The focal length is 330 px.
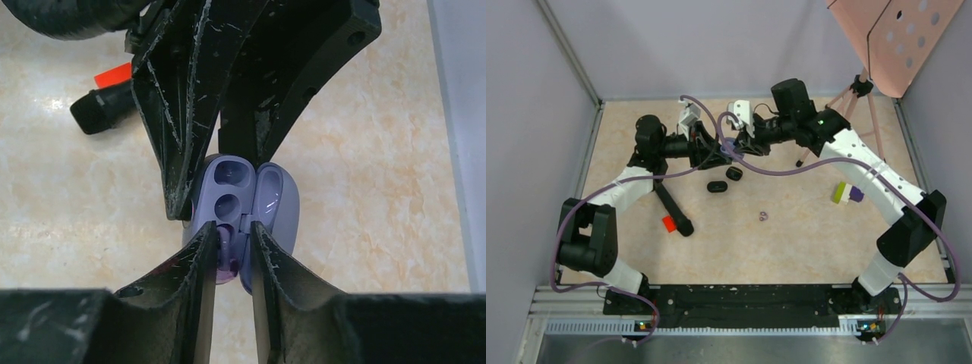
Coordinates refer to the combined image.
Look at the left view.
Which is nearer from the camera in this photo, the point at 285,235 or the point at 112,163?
the point at 285,235

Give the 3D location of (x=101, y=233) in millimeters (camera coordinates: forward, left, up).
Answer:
(386, 168, -62)

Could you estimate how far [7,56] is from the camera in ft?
1.312

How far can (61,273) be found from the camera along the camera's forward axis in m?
0.368

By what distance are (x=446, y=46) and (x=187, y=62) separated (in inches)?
24.09

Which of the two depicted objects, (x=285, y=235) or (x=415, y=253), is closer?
(x=285, y=235)

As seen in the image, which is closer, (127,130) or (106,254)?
(106,254)

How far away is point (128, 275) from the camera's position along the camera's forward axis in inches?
15.14

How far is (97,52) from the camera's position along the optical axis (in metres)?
0.429

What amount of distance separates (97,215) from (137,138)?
108mm

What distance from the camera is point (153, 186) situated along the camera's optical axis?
1.352ft

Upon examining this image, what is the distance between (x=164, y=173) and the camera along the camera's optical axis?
169 millimetres

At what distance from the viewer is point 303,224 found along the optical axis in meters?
0.452

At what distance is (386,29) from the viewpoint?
0.561 m

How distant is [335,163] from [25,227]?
16.00 inches

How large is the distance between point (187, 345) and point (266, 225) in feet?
0.285

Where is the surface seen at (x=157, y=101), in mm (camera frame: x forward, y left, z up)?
(168, 44, 41)
